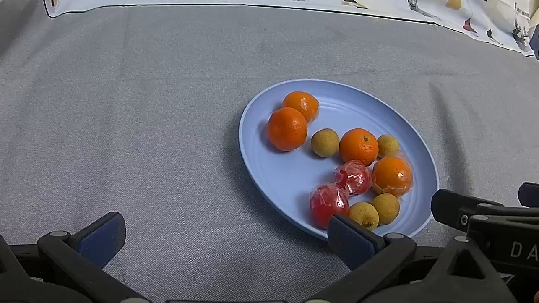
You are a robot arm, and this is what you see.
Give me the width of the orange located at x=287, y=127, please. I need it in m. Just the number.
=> 0.04
